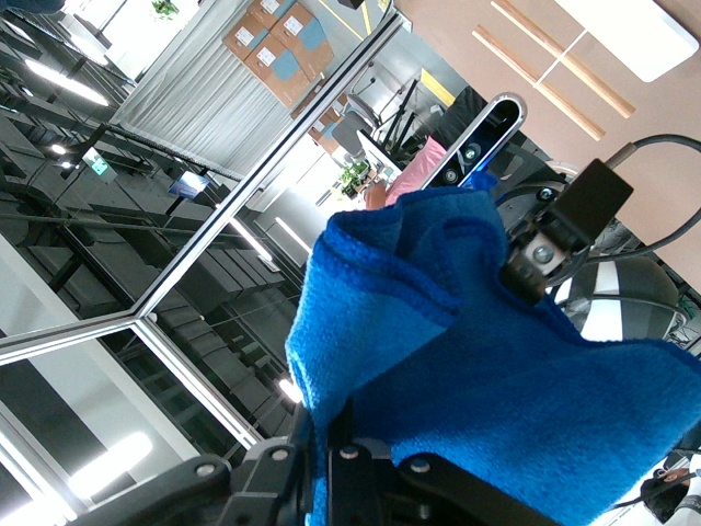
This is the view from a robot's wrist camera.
Tell me how far it is between the point at (441, 37) and the towel at (493, 384). Measure in centimetres. -> The distance is about 106.2 centimetres.
Looking at this photo, what's the depth of the towel at (493, 384) in centimetres? -> 14.9 centimetres or so.
Where along the depth axis is the point at (528, 479), counting from the camera in centimetres? -> Around 12.8 centimetres.
Which one's nearer, the point at (503, 436) or the point at (60, 483)? -> Going with the point at (503, 436).
If I'm looking through this camera, how far away is the point at (441, 37) in centimetres? -> Roughly 101.6 centimetres from the viewpoint.
Tell me the distance from the viewpoint to the point at (434, 471). Measure in centimetres. -> Its depth is about 10.6 centimetres.
How far does the camera sit from the point at (260, 178) in centimetres? -> Roughly 117.2 centimetres.
